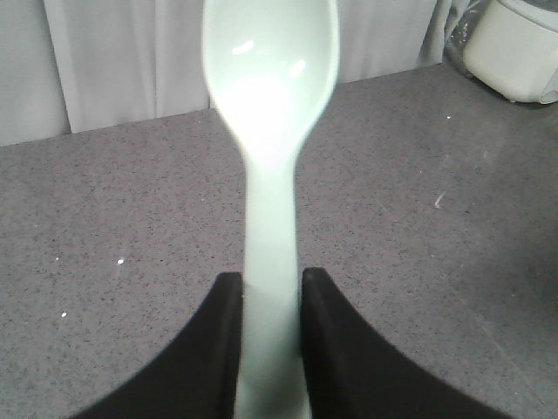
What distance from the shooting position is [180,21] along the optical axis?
64.1cm

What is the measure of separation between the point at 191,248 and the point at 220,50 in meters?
0.45

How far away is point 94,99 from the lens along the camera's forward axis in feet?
2.18

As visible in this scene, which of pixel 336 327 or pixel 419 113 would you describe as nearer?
pixel 336 327

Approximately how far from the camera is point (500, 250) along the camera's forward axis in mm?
625

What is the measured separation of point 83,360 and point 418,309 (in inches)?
15.42

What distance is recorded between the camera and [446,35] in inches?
37.70

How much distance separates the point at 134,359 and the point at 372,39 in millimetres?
712

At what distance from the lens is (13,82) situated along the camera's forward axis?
59.7cm

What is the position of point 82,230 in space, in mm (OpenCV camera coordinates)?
(-244, 50, 568)

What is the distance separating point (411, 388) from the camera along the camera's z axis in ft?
0.22

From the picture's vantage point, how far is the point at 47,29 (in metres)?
0.57

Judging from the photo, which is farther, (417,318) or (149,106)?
(149,106)

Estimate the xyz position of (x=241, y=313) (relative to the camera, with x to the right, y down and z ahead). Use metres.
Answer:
(-0.006, 0.026, 0.092)

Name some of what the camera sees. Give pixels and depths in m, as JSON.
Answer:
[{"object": "spoon", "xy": [269, 106], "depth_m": 0.141}]

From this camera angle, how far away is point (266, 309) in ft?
0.31

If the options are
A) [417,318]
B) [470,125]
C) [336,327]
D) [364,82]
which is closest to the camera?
[336,327]

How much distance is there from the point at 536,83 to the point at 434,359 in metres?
0.61
